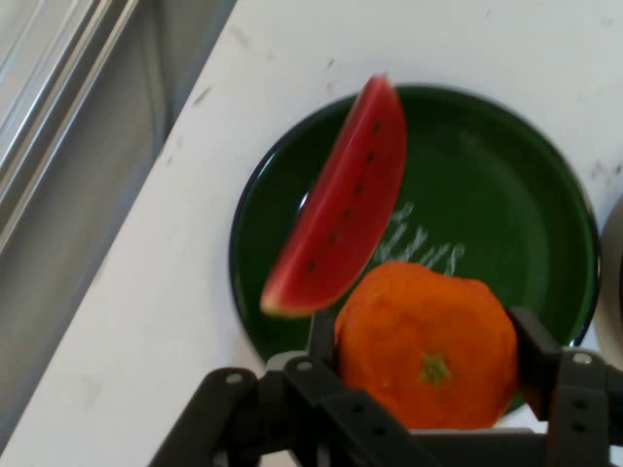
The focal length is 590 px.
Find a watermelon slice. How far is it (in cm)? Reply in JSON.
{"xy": [343, 221], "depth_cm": 34.5}
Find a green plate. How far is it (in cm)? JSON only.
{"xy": [492, 209], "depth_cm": 38.0}
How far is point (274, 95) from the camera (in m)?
0.435
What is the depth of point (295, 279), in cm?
32.8
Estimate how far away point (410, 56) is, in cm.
42.1
